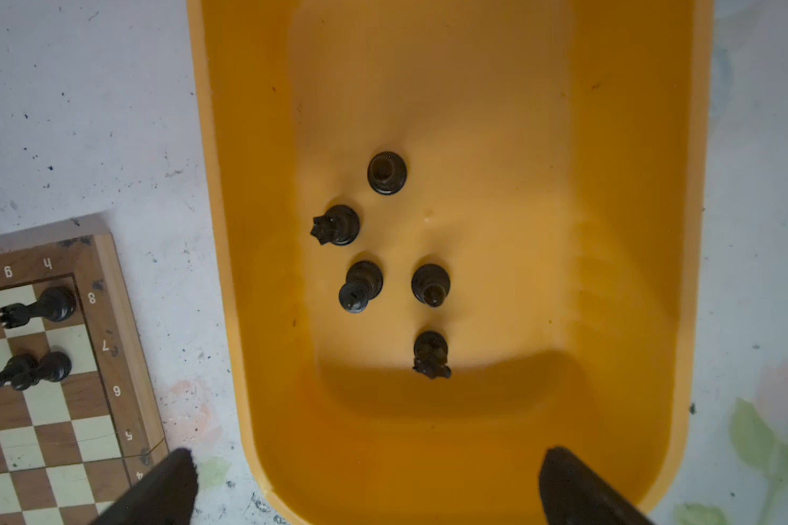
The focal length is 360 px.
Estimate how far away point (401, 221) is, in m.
0.186
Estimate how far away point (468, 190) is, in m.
0.181
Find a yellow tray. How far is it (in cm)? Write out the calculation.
Position in the image: (222, 202)
Opposite edges: (215, 240), (701, 240)
Apparent size = 701 - 215 = 486 px
Physical size: about 16.4 cm
Distance = focal length * physical size / apparent size = 360 * 16.4 / 486 = 12.1 cm
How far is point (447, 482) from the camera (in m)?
0.166
